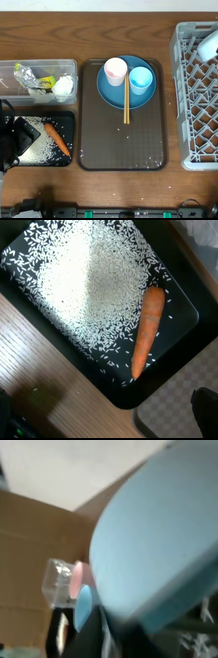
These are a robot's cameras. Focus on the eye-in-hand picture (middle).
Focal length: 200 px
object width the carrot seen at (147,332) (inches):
1
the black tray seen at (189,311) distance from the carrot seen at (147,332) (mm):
79
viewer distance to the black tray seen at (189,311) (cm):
29
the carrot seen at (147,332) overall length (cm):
13
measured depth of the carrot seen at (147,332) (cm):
26
